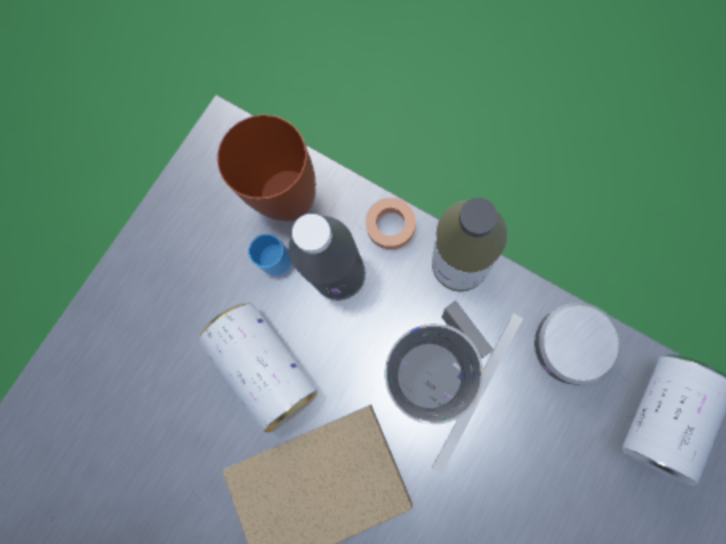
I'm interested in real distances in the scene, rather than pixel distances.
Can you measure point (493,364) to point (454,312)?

around 95 mm

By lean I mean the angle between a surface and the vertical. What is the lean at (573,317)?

around 90 deg

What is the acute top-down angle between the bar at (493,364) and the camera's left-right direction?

around 60 deg

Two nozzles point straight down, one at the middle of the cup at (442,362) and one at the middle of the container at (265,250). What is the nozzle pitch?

around 215 mm

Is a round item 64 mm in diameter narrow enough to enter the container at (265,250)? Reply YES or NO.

NO

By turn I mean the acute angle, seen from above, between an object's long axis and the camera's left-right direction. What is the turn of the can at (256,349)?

around 53 deg

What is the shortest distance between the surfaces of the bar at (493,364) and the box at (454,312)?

around 7 mm

